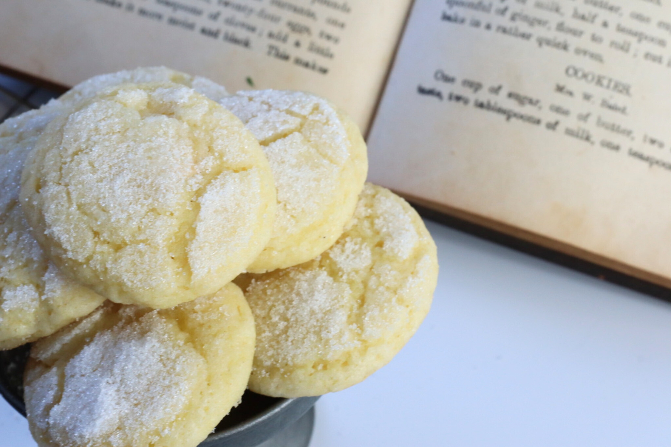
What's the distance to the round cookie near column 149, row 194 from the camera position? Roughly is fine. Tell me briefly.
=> The distance between the lens and the round cookie near column 149, row 194 is 16cm.
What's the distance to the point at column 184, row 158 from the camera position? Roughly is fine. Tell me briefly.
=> The distance between the lens and the point at column 184, row 158 is 16cm.
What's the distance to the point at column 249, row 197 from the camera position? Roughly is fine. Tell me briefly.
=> The distance between the lens and the point at column 249, row 197 is 16cm.
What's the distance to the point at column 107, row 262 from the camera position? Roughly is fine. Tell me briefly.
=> The distance between the lens and the point at column 107, row 262 is 15cm.
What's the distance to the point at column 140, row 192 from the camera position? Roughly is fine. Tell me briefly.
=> The distance between the lens and the point at column 140, row 192 is 16cm.
